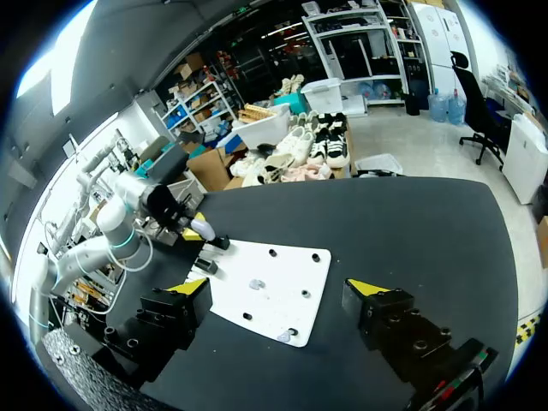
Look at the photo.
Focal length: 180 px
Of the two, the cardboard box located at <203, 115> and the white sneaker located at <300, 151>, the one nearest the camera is the white sneaker.
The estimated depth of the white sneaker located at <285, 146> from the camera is 96 centimeters.
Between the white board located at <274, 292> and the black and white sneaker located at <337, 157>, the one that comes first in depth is the white board.
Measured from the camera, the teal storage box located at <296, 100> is 121 centimeters away.
